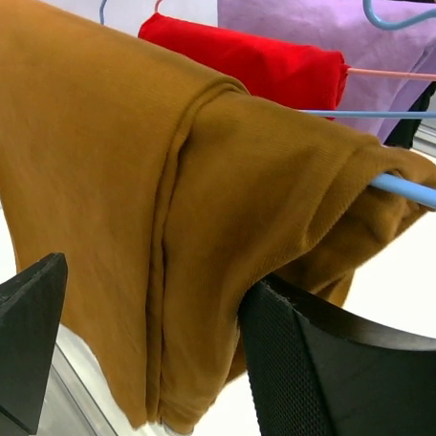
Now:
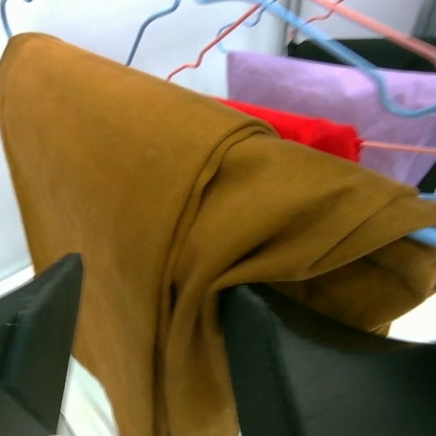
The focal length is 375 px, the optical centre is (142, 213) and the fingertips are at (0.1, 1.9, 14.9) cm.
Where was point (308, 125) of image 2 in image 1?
[296, 51]
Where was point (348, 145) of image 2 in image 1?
[334, 72]
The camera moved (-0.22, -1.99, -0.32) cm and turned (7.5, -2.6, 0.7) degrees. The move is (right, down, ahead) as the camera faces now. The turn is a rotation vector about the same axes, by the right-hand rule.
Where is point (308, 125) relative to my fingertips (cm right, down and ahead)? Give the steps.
Same point in image 1: (296, 51)
Lens distortion: small
Corrected for the turn = (296, 51) rotated by (-7.5, 2.6, -0.7) degrees = (307, 102)
Disparity in y = 102 - 125 = -23 px
Pixels from centre = 102 - 213 = -111 px
Depth = (focal length * move down - pixels from centre * move ahead) / disparity = (375 * (-1.99) - (-111) * (-0.32)) / (-23) = (-746.25 - 35.52) / (-23) = -781.77 / (-23) = 34.0 cm
Right of the camera ≈ 15.2 cm
Down from the camera ≈ -8.1 cm
Offset = (right, down, depth) - fingertips = (15.2, -8.1, 34.0) - (0.1, 1.9, 14.9) = (15.1, -10.0, 19.1) cm
If I closed now, would that point be between the fingertips? no
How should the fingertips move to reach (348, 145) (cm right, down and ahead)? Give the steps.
Same point in image 1: (334, 72)
Lens distortion: too large to triangulate
Depth ≈ 29.9 cm
Right of the camera ≈ 16.6 cm
Down from the camera ≈ -5.5 cm
Offset = (right, down, depth) - fingertips = (16.6, -5.5, 29.9) - (0.1, 1.9, 14.9) = (16.5, -7.4, 15.0) cm
If I closed now, would that point be between the fingertips? no
